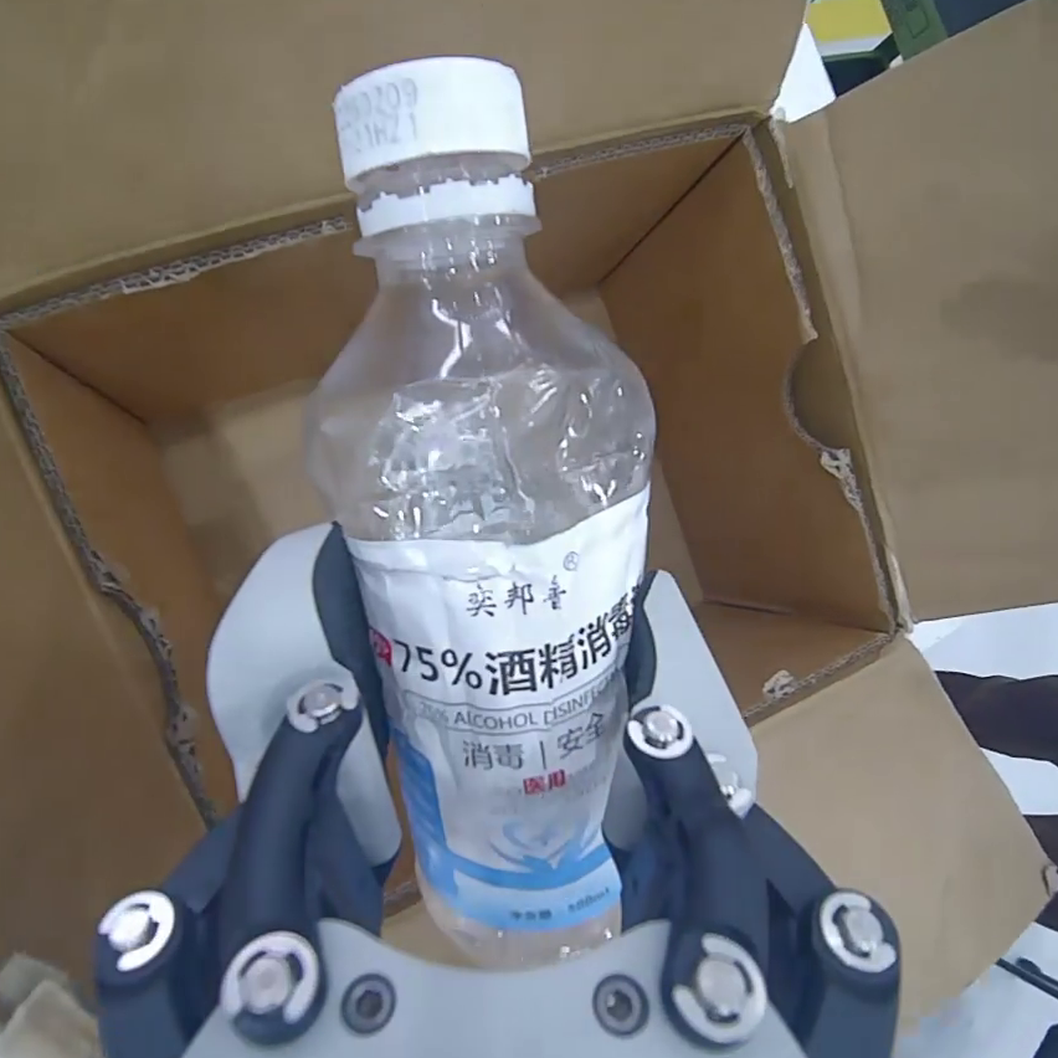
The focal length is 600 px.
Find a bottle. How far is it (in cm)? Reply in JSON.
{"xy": [487, 420], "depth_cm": 9.4}
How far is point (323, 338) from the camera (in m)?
0.296
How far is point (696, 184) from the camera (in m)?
0.291
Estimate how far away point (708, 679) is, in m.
0.105
